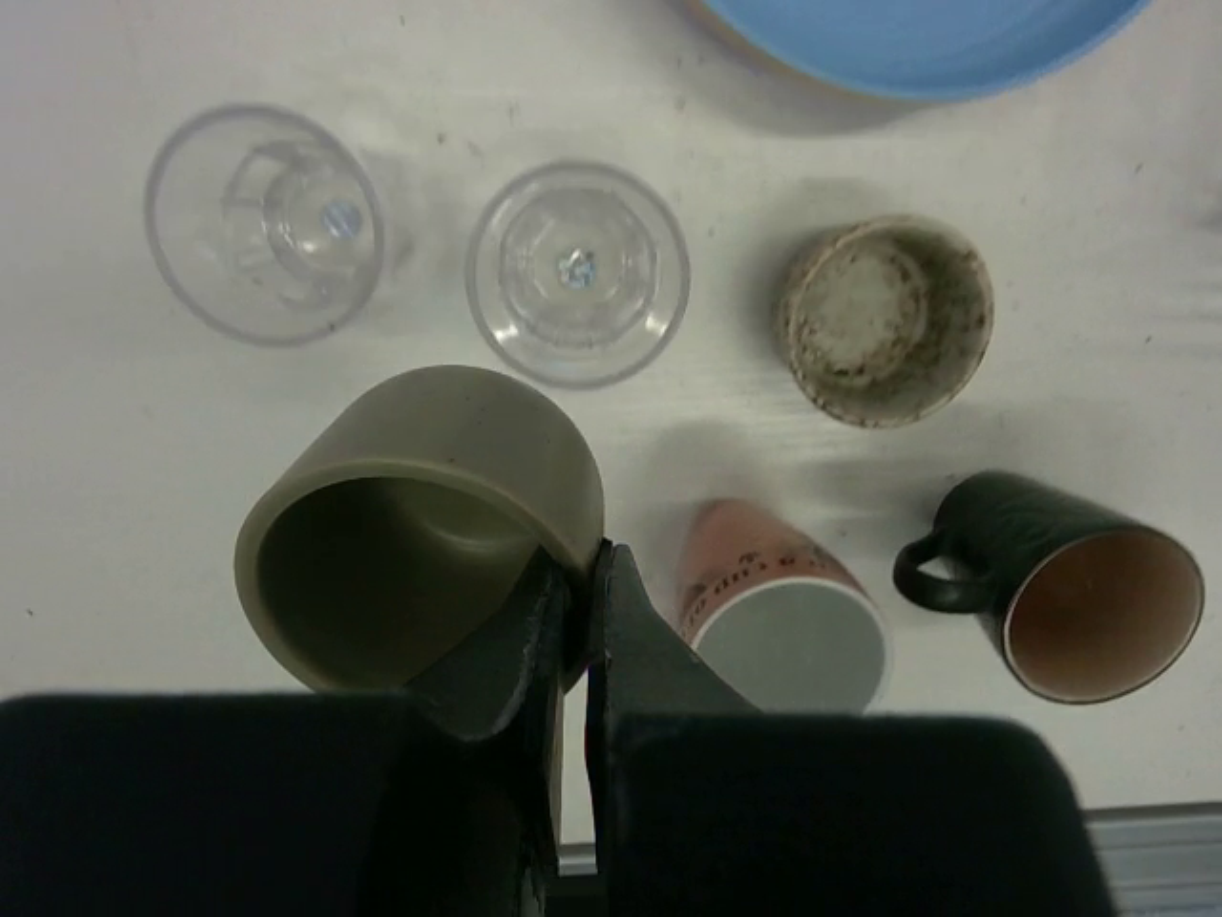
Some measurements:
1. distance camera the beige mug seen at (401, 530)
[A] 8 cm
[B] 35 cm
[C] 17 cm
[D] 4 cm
[C]
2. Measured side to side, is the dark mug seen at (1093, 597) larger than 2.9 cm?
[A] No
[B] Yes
[B]
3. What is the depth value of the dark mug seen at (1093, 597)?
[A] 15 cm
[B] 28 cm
[B]
